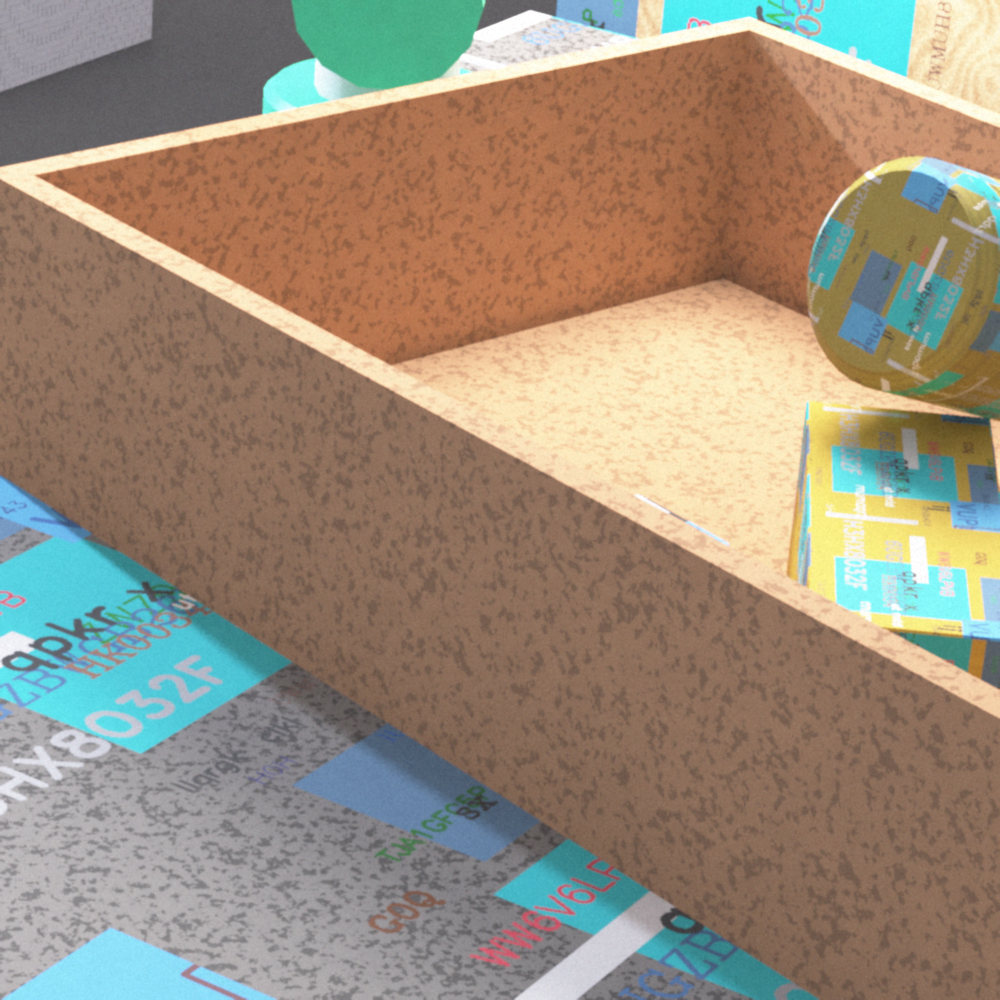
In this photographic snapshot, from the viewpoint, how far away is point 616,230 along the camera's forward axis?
1539 mm

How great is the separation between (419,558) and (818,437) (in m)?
0.17

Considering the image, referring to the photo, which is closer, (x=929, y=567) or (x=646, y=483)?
(x=929, y=567)

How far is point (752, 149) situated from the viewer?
156.4 centimetres

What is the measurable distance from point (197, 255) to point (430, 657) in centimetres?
27.4

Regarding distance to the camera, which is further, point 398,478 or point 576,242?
point 576,242

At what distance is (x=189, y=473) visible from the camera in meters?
1.26

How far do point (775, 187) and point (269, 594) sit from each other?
0.41 meters

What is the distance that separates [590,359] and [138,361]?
0.937 feet

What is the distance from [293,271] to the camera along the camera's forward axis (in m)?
1.42

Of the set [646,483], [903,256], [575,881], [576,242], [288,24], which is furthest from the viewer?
[288,24]

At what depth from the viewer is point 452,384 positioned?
4.806 ft

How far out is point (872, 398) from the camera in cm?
148.3

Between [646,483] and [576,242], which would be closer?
[646,483]

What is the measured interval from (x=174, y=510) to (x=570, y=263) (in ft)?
1.02

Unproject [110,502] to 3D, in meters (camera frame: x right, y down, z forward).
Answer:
(-0.144, 0.001, 1.305)

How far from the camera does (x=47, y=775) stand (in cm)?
115.4

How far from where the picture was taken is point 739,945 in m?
1.09

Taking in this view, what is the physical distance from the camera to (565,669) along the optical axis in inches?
44.19

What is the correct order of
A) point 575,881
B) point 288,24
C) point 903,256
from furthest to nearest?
1. point 288,24
2. point 903,256
3. point 575,881

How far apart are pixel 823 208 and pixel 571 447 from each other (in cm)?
19.7

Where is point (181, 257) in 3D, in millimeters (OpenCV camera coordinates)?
(-113, -86, 1253)

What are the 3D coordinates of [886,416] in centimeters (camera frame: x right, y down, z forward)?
(14.0, -3.0, 128.5)
